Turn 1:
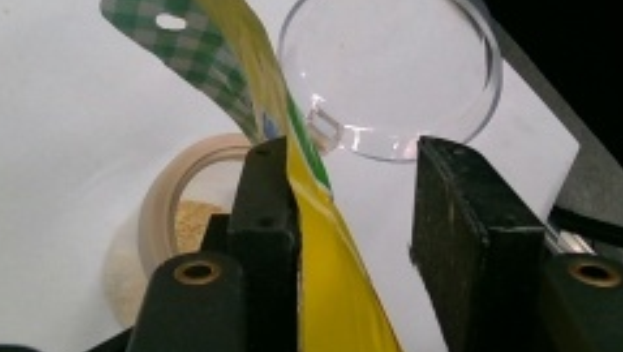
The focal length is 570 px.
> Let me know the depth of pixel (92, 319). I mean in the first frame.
0.262 metres or so.
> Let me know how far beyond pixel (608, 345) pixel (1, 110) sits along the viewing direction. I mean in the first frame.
I'd say 0.210 metres.
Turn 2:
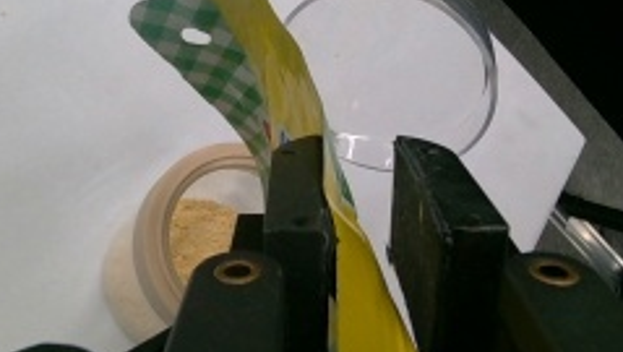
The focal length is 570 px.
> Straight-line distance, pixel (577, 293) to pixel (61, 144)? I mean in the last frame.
They're about 0.267 metres apart.
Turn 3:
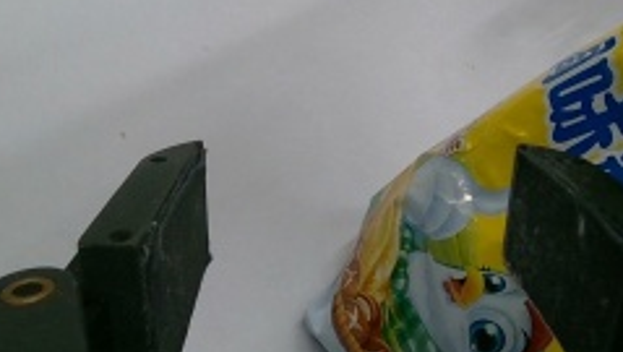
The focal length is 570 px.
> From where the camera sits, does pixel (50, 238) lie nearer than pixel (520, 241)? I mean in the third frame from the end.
No
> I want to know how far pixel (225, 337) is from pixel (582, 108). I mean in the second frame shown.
Best guess: 1.478 metres.
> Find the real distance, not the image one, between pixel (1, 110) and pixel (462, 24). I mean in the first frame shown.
Around 0.220 metres.
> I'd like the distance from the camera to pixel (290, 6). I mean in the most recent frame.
I'd say 0.299 metres.
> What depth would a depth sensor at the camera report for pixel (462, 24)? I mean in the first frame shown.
0.183 metres.
